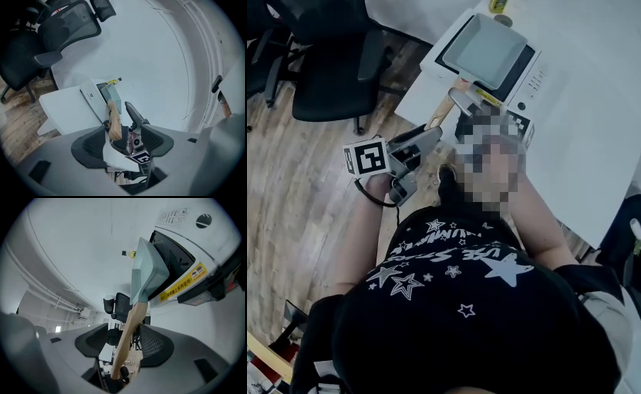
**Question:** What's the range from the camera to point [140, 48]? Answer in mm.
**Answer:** approx. 548 millimeters

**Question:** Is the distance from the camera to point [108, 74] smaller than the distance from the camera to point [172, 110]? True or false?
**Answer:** true

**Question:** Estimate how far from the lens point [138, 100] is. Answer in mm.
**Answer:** approx. 724 millimeters

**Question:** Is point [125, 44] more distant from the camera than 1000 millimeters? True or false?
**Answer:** false

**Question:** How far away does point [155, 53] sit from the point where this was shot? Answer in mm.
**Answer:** approx. 574 millimeters

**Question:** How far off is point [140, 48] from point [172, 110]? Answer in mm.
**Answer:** approx. 1132 millimeters

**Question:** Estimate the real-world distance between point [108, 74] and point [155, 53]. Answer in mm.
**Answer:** approx. 641 millimeters

